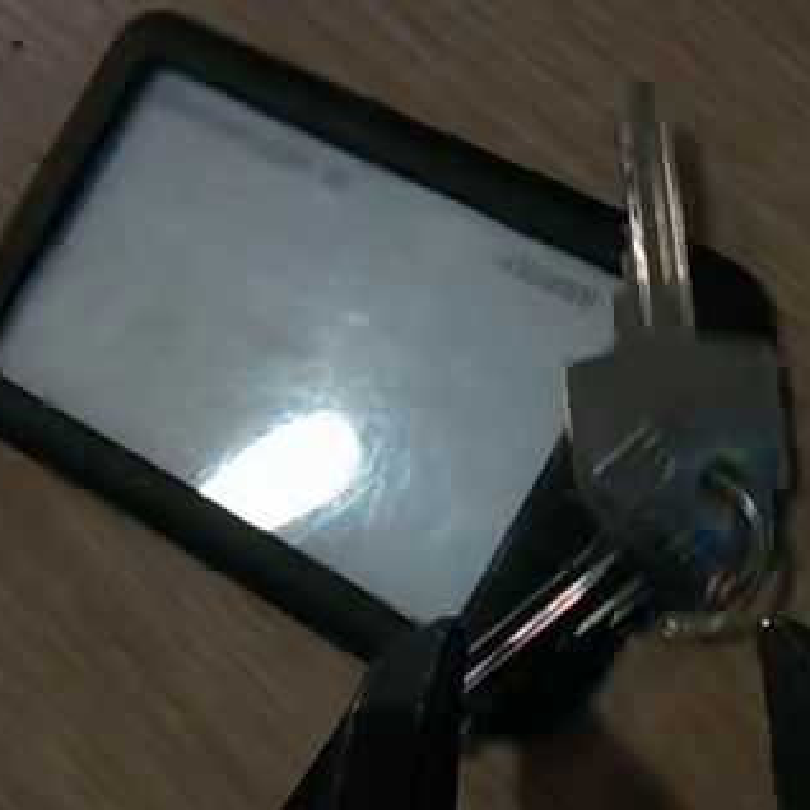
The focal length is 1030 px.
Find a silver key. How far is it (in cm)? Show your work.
Location: (676, 421)
Edge pixels: (677, 169), (677, 610)
Size in pixels = 610 - 169 = 441 px
True size: about 5.6 cm
Depth = focal length * true size / size in pixels = 1030 * 5.6 / 441 = 13.1 cm
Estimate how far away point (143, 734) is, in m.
0.141
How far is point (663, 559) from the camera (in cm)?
12.4
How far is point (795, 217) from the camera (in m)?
0.129
